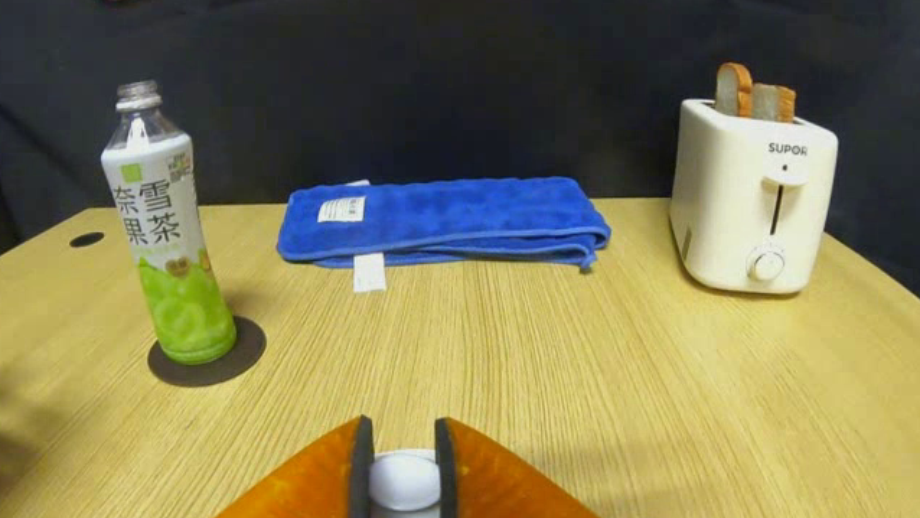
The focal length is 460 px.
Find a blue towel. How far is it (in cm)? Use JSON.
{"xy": [518, 220], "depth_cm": 51.2}
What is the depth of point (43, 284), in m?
0.46
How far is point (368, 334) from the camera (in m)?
0.36
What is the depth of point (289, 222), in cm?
58.7
